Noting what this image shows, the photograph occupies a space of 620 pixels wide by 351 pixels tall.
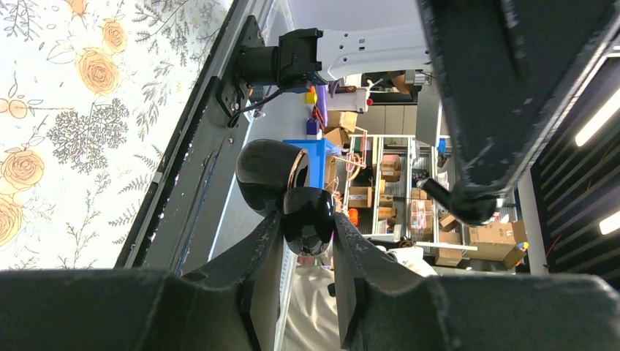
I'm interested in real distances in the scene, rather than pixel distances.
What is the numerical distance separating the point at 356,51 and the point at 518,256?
401.1 centimetres

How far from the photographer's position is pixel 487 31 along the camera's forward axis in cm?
9.9

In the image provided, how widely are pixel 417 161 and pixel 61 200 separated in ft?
14.02

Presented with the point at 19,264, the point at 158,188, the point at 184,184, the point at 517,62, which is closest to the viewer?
the point at 517,62

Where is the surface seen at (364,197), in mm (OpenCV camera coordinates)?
(703, 242, 4180)

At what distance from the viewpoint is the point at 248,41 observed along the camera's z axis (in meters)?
0.54

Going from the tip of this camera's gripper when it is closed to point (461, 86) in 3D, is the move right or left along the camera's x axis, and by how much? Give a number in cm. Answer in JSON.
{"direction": "right", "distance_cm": 5.0}

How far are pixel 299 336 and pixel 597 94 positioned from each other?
147.55 inches

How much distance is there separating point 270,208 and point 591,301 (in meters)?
0.12

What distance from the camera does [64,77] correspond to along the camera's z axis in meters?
0.25

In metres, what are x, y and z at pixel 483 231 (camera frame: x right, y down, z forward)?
(2.000, 0.611, 3.625)

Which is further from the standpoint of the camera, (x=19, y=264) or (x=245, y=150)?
(x=19, y=264)

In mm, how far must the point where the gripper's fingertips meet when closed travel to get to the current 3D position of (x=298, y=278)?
1072

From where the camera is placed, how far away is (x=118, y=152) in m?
0.31

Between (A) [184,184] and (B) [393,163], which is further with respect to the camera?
(B) [393,163]

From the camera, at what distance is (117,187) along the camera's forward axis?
30.5 centimetres

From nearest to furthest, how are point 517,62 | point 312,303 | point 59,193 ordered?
point 517,62 < point 59,193 < point 312,303

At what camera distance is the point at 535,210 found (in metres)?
3.87

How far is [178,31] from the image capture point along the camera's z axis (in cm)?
38.2

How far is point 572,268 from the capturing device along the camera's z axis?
10.584 feet

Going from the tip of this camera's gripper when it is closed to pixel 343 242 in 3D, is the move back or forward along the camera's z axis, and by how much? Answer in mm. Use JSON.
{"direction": "back", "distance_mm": 46}

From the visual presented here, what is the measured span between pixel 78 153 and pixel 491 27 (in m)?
0.31

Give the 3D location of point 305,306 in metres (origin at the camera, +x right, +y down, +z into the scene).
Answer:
(-0.018, 0.421, 1.038)

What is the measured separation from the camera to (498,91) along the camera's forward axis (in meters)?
0.10

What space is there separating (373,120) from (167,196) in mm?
4723

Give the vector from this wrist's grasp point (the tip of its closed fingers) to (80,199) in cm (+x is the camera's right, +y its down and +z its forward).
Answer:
(-19.8, -0.1, 11.9)
